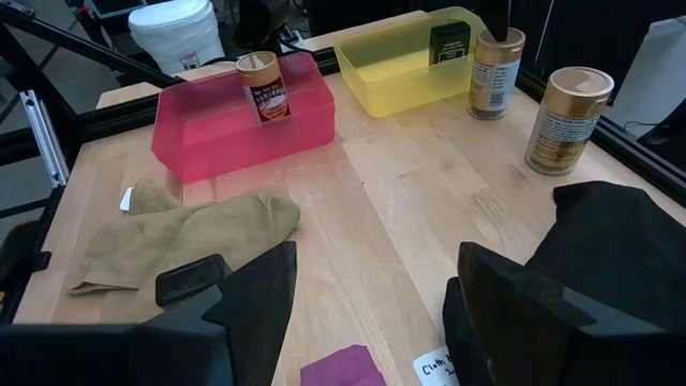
open gripper how much for the tan cylinder at column 580, row 87 in m? Roughly is fine.
=> 0.06
How long is the tan cylinder at column 580, row 87 in actual size in m? Roughly is fine.
=> 0.12
